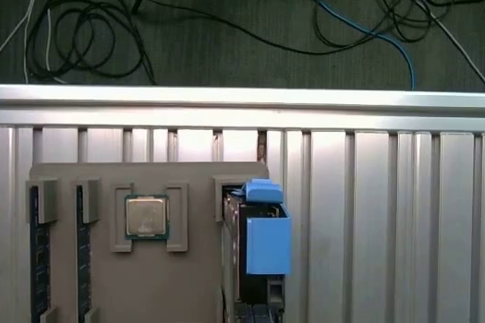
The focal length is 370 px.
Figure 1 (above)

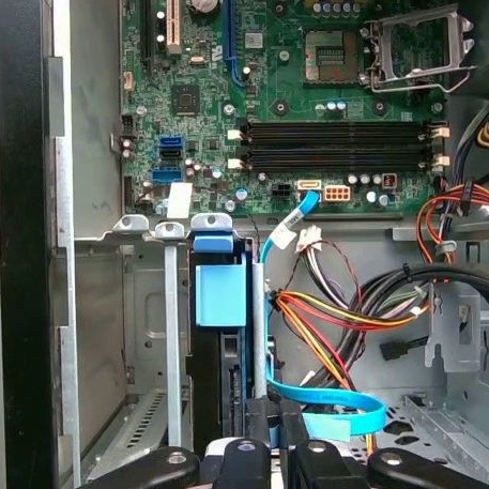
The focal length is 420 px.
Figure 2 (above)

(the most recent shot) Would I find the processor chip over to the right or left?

Right.

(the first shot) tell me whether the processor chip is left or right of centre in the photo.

Left.

